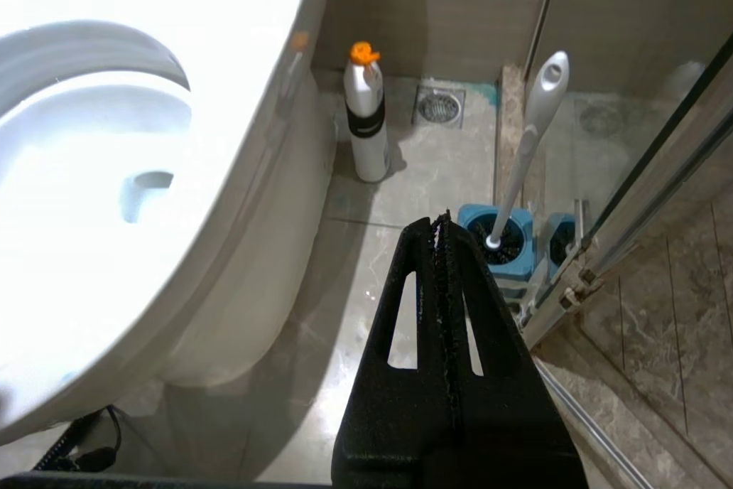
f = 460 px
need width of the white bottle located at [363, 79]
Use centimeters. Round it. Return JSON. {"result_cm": 6}
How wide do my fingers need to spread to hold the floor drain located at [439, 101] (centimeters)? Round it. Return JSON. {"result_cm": 9}
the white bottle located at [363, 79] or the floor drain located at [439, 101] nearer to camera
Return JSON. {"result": "white bottle"}
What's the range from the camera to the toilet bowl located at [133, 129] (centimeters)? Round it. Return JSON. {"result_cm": 55}
